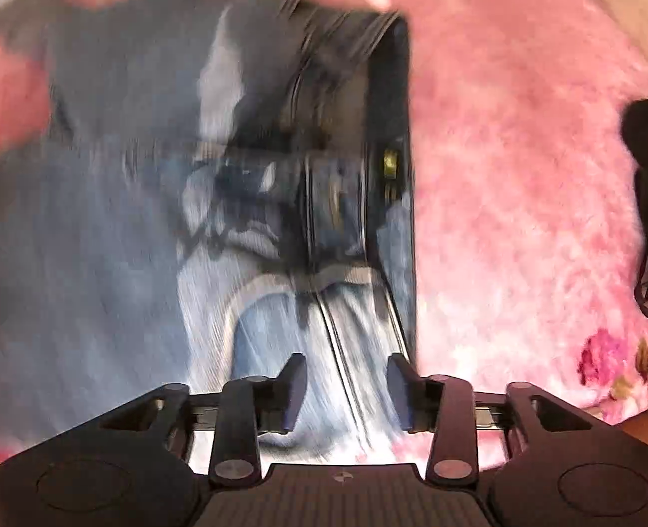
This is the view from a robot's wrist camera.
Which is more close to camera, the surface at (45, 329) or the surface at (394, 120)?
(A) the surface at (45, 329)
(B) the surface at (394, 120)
A
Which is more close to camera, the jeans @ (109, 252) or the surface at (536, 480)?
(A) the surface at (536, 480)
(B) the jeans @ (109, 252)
A
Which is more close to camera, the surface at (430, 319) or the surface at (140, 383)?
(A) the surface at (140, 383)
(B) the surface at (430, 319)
A
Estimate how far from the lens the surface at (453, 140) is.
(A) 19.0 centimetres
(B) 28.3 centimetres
B
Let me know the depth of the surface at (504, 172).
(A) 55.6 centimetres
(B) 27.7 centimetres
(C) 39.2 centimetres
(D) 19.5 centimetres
B
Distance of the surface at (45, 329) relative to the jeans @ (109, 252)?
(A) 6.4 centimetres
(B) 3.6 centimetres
A
